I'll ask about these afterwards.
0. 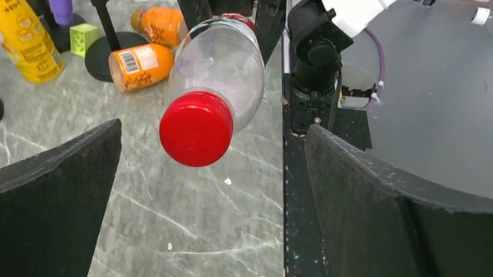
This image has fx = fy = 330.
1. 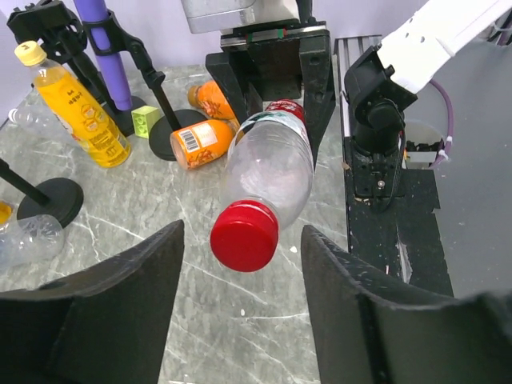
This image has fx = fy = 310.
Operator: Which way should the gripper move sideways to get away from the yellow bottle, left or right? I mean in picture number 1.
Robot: right
